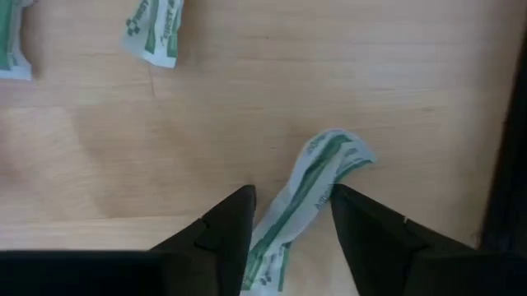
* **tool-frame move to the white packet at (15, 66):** left by 9.3 centimetres, up by 5.1 centimetres, back by 0.5 centimetres
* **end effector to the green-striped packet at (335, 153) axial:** 0.7 centimetres
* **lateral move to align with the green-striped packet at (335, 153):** right by 1.8 centimetres
